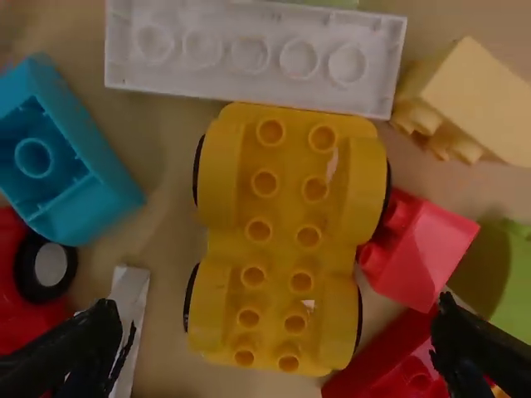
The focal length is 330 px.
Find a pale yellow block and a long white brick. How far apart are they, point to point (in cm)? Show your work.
Pale yellow block: pixel (477, 99), depth ≈ 9.2 cm
Long white brick: pixel (249, 25), depth ≈ 10.5 cm
Gap across the image ≈ 7.2 cm
Depth gap = 10.5 - 9.2 = 1.3 cm
Distance = √(gap across the image² + depth gap²) = √(7.2² + 1.3²) = 7.3 cm
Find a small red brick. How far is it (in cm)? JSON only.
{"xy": [427, 257], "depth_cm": 10.4}
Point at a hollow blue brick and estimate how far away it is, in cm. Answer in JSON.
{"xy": [83, 178], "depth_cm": 10.7}
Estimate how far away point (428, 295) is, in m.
0.106
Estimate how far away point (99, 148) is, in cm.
11.8
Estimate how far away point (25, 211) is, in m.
0.109
